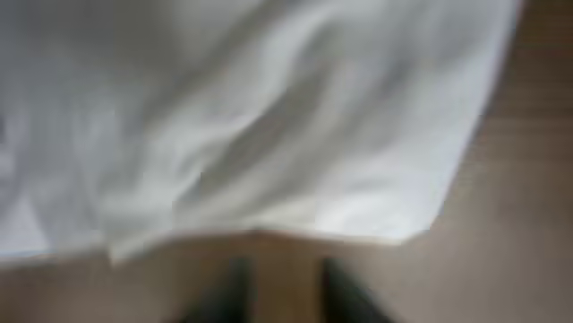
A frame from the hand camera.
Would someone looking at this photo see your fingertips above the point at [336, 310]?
Yes.
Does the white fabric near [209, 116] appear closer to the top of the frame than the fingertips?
Yes.
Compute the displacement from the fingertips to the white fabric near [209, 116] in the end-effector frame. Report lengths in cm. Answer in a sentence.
Getting the fingertips onto the white fabric near [209, 116] requires moving 4.1 cm to the left, 2.7 cm up and 8.3 cm forward.
